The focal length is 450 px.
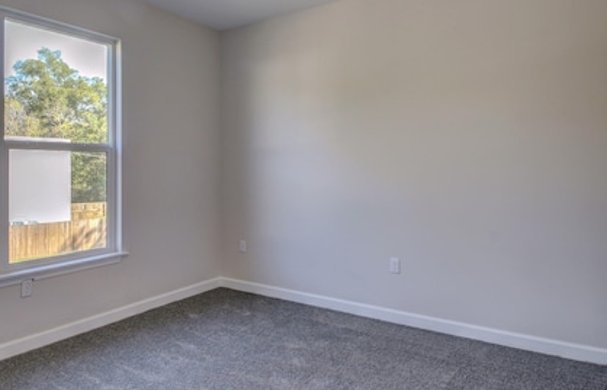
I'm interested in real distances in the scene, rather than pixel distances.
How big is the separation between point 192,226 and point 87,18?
6.86 feet

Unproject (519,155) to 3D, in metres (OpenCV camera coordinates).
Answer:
(1.46, -0.28, 3.20)

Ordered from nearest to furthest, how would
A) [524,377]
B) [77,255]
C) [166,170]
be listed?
[524,377] → [77,255] → [166,170]

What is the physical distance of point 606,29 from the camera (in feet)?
9.53

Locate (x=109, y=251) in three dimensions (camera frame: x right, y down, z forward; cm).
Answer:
(-162, 47, 359)

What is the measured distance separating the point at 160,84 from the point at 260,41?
1081mm

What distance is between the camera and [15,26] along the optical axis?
9.29 ft

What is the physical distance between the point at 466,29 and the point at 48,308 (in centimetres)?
363

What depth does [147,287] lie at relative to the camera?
3.85 m

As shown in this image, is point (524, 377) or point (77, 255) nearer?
point (524, 377)

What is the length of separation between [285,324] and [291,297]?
615mm

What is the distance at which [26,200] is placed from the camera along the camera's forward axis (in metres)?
2.98

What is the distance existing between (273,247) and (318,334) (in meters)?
1.12

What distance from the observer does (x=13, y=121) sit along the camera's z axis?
2858mm

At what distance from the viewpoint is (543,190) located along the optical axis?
3146 millimetres

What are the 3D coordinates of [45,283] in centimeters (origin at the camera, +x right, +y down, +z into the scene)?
(-185, 63, 305)

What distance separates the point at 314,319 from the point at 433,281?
983mm

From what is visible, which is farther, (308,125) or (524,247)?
(308,125)

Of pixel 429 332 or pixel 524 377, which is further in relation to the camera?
pixel 429 332

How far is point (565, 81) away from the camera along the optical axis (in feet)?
9.93

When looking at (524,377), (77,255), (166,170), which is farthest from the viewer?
(166,170)

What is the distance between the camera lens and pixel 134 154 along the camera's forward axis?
367cm

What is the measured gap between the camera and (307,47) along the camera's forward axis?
399 centimetres
